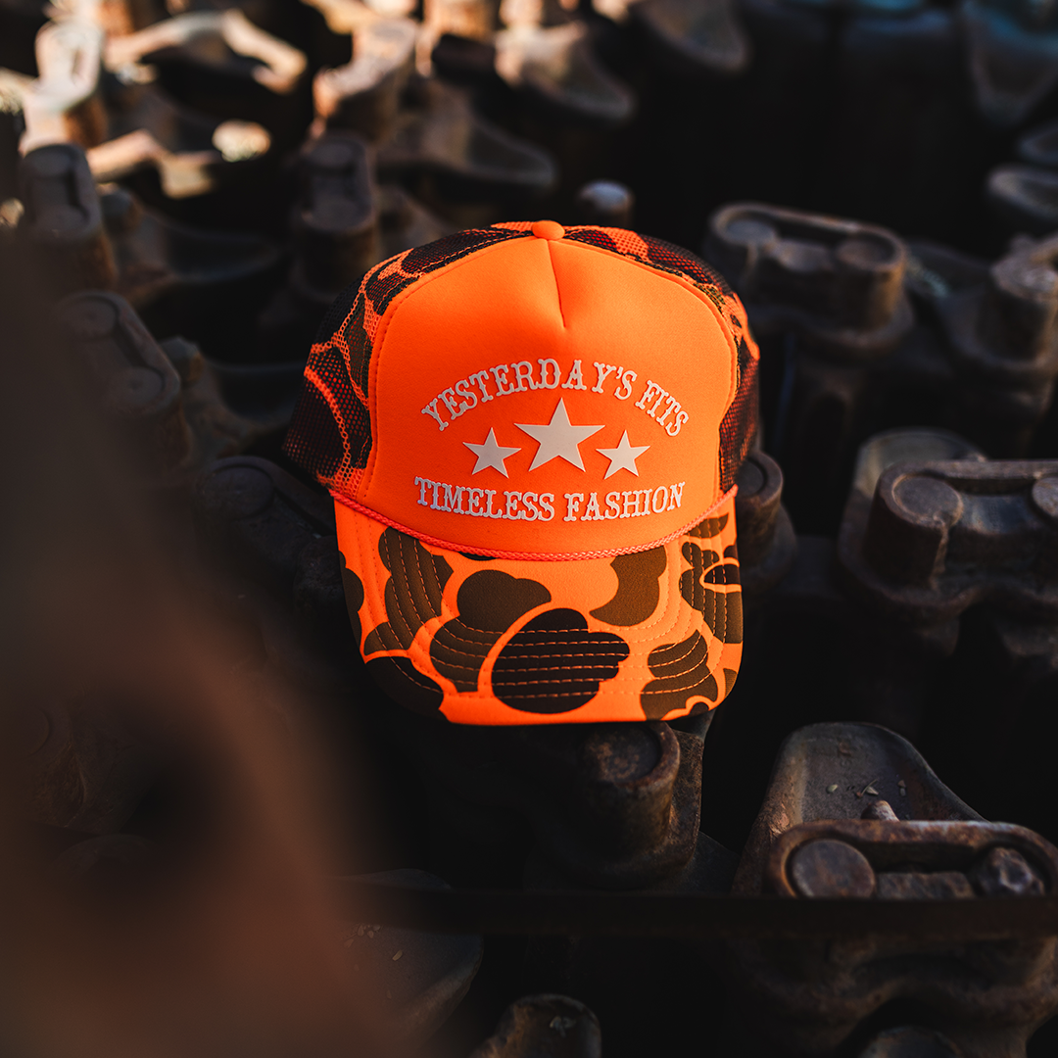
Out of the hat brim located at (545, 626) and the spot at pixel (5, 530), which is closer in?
The hat brim located at (545, 626) is closest.

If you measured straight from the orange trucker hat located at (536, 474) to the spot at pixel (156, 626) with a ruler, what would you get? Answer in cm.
Around 22.8 centimetres.

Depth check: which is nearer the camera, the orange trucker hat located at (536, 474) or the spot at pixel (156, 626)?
It's the orange trucker hat located at (536, 474).

